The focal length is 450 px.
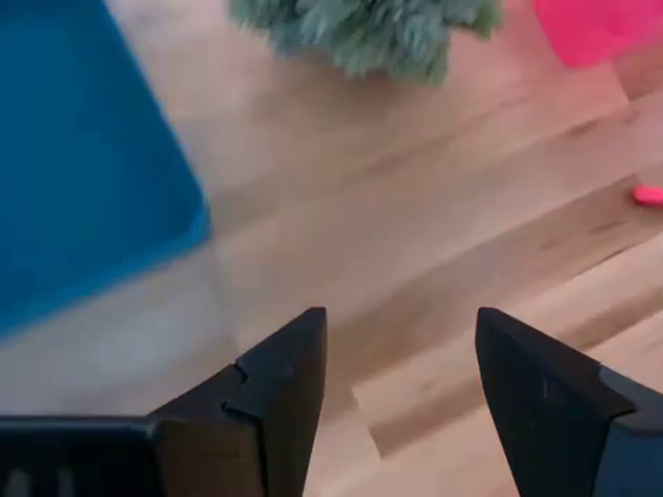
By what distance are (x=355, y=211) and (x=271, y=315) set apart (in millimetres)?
77

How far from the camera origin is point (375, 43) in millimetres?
192

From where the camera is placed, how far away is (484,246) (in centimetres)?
26.6

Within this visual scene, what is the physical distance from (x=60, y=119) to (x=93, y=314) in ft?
0.360

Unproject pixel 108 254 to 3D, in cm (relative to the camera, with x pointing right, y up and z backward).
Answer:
(-12.0, -0.3, -25.3)

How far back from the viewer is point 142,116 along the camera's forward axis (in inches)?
10.34

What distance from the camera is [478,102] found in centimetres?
27.8

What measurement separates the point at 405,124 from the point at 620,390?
232mm

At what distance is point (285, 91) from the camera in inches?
10.69

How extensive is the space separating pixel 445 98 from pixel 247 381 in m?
0.252

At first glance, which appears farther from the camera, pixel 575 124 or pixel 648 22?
pixel 575 124

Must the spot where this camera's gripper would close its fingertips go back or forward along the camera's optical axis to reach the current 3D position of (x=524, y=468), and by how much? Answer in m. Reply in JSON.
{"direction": "back", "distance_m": 0.026}

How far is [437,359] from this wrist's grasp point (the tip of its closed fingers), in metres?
0.160

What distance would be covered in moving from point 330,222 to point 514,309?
0.122 m

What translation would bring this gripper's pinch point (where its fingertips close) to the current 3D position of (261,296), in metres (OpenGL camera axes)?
(-0.058, -0.007, -0.147)

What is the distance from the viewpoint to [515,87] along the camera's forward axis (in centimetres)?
28.1

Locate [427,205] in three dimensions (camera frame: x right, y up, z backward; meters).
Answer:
(0.058, 0.026, -0.268)

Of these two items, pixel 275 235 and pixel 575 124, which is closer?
pixel 275 235

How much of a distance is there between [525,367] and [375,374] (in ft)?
0.599

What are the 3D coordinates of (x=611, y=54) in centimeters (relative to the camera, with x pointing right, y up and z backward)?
(18.1, 12.6, -27.4)

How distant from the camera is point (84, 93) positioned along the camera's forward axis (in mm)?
263

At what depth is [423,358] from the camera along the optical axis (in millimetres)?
255

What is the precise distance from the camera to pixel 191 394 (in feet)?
0.217

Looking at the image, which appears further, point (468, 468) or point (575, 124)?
point (575, 124)

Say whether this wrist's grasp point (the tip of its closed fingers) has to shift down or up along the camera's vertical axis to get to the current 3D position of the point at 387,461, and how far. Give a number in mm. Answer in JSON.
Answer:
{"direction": "down", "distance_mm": 99}
